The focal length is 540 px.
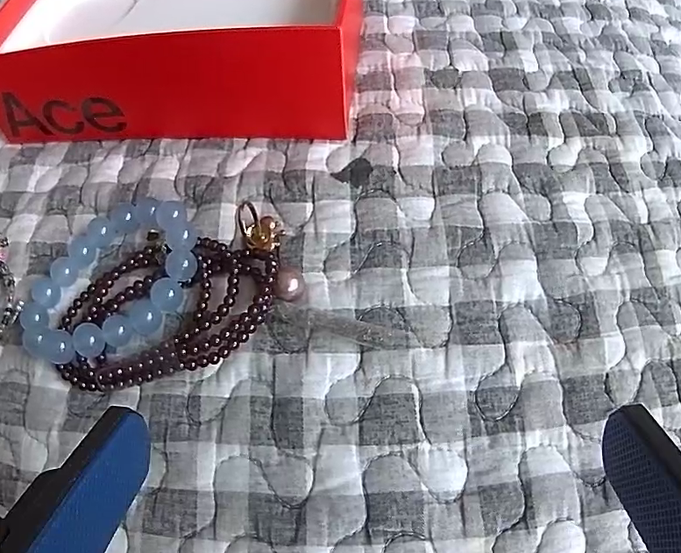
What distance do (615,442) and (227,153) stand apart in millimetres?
186

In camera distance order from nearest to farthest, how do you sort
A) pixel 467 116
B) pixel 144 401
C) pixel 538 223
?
pixel 144 401 < pixel 538 223 < pixel 467 116

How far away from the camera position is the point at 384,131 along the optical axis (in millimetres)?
222

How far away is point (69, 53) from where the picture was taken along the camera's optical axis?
0.185m

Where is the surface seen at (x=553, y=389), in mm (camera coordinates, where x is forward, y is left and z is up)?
(163, -69, -37)

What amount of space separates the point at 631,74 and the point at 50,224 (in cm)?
28.9

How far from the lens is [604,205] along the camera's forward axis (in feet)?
0.653

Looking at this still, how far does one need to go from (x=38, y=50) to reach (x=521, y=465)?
23.7cm

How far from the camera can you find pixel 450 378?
0.166 metres

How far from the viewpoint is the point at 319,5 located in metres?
0.208

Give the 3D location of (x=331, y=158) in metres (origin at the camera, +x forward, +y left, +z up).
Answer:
(0.218, 0.004, 0.049)

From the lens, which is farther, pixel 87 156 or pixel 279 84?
pixel 87 156

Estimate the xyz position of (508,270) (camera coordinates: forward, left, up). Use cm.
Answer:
(18.6, -6.0, 0.2)

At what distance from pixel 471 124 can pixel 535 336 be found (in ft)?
0.327

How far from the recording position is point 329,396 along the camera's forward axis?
168mm

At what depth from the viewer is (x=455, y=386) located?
0.165 m

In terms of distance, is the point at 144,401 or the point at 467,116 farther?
the point at 467,116

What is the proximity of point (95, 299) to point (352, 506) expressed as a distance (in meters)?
0.117

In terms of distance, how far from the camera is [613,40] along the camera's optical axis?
0.816ft

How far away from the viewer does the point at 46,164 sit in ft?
0.746

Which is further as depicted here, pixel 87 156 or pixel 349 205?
pixel 87 156

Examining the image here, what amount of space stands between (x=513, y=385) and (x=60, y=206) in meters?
0.198

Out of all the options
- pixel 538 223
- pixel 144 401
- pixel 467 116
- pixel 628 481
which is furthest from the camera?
pixel 467 116
